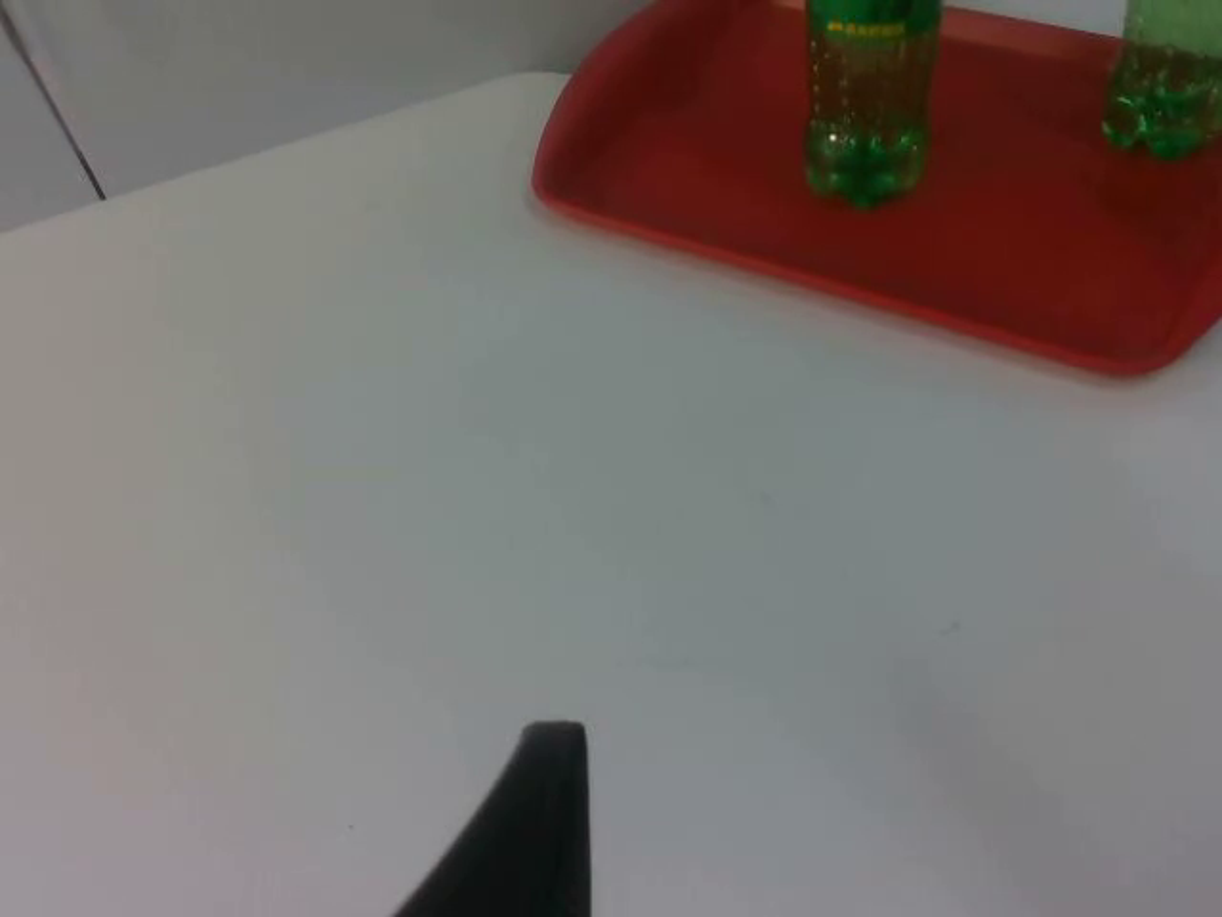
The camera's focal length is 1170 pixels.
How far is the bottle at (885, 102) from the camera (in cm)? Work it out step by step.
Real size ≈ 5.7 cm
Endpoints: (810, 101), (927, 103)
Apparent size = √((927 − 810)² + (103 − 101)²) = 117 px
Depth = focal length × real size / apparent size = 1170 × 5.7 / 117 = 57.0 cm
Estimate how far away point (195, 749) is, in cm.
45.6
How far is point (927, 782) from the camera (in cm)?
41.6
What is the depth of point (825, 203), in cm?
62.5
